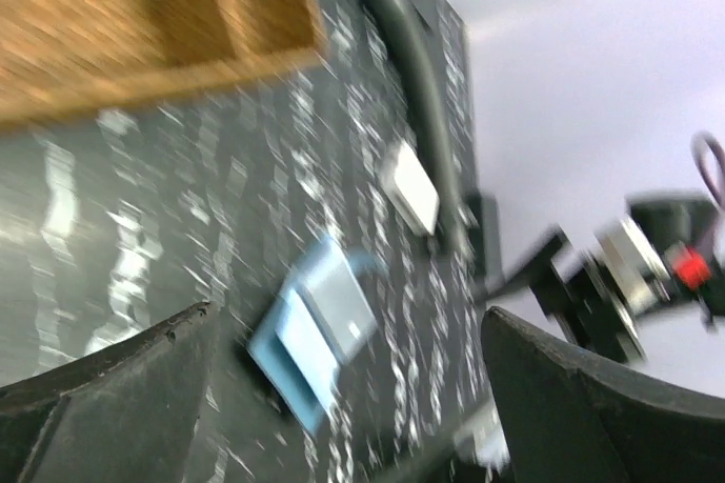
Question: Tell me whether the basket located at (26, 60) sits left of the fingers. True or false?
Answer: true

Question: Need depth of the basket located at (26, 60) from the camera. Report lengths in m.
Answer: 0.239 m

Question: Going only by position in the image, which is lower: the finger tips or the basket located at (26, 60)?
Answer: the finger tips

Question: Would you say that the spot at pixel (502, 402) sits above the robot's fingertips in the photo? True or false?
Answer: false

